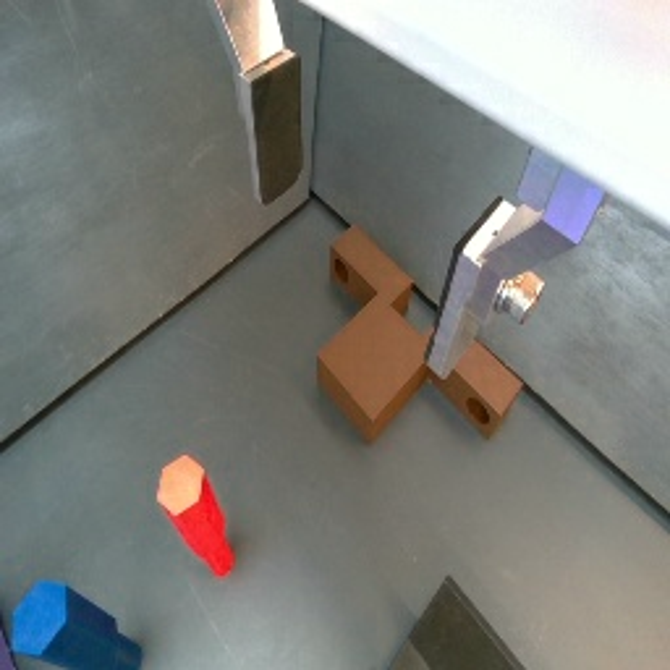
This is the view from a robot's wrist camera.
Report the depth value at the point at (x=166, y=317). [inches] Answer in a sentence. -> That's 14.6 inches.
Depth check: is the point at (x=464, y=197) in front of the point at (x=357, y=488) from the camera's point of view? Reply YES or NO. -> NO
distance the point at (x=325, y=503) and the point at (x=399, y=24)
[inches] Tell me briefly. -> About 10.1 inches, straight-line.
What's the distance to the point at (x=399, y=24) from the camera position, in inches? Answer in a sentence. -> The point at (x=399, y=24) sits about 2.9 inches away.
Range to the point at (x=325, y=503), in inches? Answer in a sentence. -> I'd estimate 11.5 inches.
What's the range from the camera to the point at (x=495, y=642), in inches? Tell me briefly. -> Roughly 8.7 inches from the viewpoint.
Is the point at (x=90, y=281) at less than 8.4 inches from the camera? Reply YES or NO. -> NO
